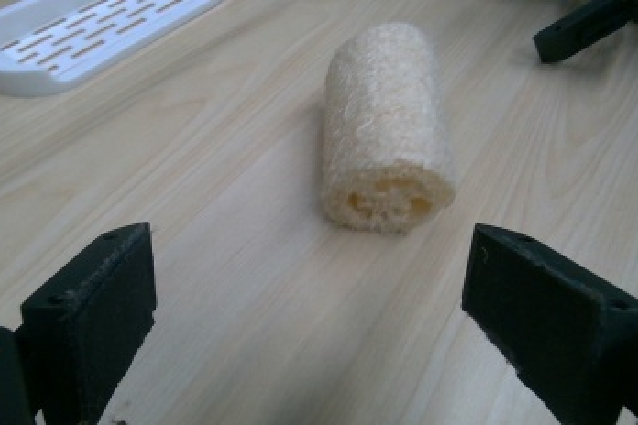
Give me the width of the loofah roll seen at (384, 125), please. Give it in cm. Approximately 4.2 centimetres.
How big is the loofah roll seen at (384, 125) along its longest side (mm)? Approximately 86 millimetres.
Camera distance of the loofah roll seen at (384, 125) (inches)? Approximately 5.4 inches.
